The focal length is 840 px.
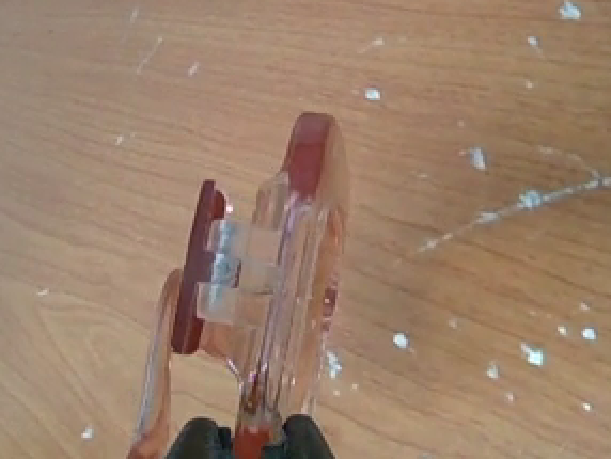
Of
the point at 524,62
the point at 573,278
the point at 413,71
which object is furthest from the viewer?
the point at 413,71

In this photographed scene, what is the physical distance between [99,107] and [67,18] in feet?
0.26

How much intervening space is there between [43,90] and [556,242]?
0.31m

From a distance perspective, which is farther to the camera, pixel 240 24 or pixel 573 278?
pixel 240 24

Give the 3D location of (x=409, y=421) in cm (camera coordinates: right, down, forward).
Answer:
(2.8, 5.2, 23.6)

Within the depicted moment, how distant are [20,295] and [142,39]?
141mm

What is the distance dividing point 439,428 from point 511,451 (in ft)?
0.07

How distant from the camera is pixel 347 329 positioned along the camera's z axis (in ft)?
0.85

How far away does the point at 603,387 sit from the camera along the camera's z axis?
0.20 m

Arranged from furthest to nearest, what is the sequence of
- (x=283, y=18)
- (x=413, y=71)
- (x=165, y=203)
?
(x=165, y=203) → (x=283, y=18) → (x=413, y=71)

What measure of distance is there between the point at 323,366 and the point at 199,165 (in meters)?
0.11

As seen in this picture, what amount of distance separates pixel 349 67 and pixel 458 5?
0.04m

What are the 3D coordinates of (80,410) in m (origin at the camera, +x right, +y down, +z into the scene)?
(-0.095, 0.076, 0.351)

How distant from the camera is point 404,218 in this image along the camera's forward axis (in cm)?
25.2

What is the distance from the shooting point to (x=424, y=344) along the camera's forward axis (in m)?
0.24

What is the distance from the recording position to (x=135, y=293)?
34.0 centimetres

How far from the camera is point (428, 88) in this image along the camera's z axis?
0.26m

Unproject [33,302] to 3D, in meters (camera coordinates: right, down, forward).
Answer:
(-0.132, 0.035, 0.400)

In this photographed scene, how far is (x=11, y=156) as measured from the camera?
1.482 ft

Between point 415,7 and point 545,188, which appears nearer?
point 545,188

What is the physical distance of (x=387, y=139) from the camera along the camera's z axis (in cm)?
26.3

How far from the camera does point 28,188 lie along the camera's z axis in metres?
0.43
